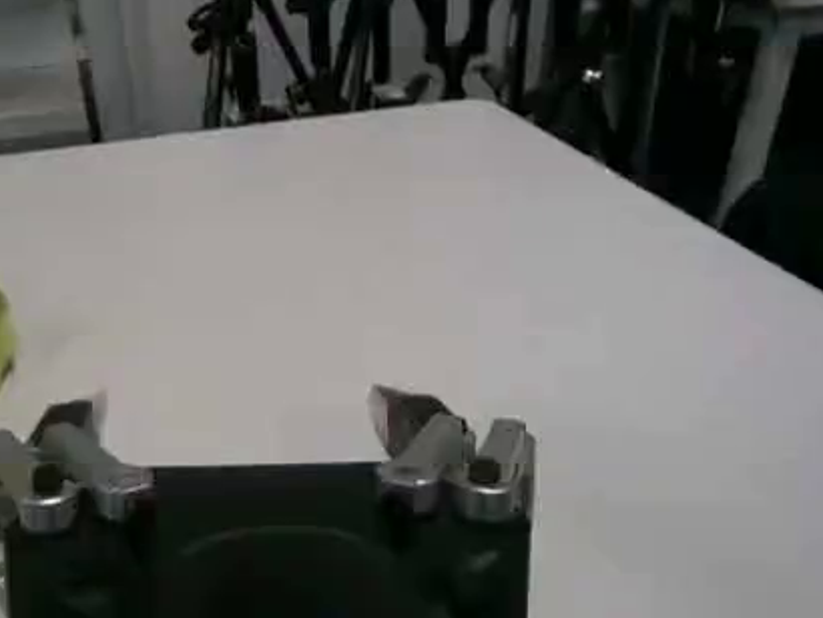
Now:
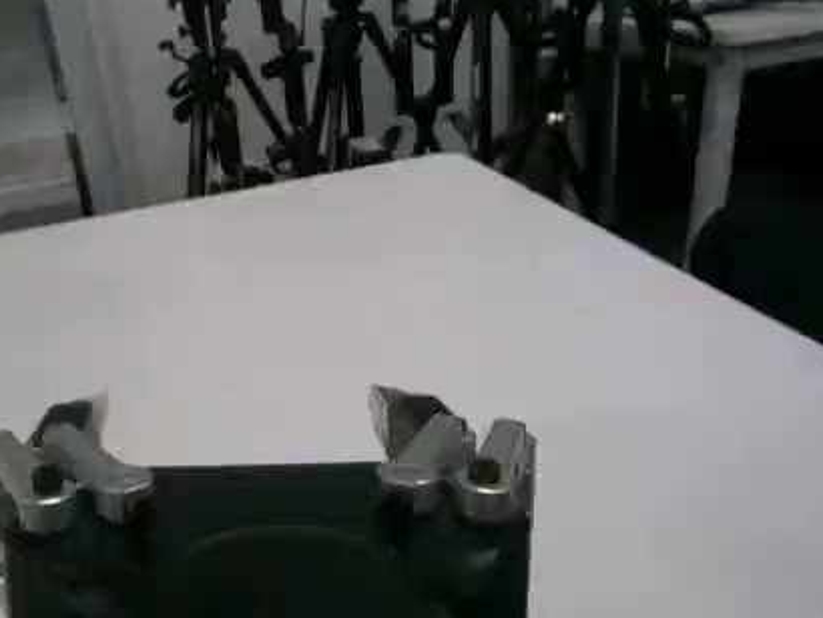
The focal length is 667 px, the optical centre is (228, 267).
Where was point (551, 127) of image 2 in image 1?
[586, 85]
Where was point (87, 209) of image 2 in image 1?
[95, 136]
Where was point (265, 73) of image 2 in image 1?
[290, 8]
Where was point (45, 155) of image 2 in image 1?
[55, 79]
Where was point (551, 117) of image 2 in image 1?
[587, 74]
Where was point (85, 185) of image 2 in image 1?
[94, 112]
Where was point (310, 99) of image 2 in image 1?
[335, 39]
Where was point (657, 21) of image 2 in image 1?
out of view
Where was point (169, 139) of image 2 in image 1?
[186, 71]
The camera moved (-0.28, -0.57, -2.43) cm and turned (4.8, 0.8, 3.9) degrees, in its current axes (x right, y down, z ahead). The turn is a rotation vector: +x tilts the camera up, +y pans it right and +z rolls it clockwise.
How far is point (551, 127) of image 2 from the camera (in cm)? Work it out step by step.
Match in image 1: (586, 85)
Lens distortion: small
Without the rotation = (586, 85) rotated by (-4.8, -0.8, -3.9) degrees = (556, 122)
Disparity in x = 556 − 551 = 5 px, too small to triangulate
Estimated depth ≈ 118.7 cm
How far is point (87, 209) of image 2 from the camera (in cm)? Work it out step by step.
Match in image 1: (95, 136)
Lens distortion: small
Without the rotation = (95, 136) rotated by (-4.8, -0.8, -3.9) degrees = (80, 202)
Disparity in x = 80 − 87 = -7 px, too small to triangulate
Estimated depth ≈ 104.2 cm
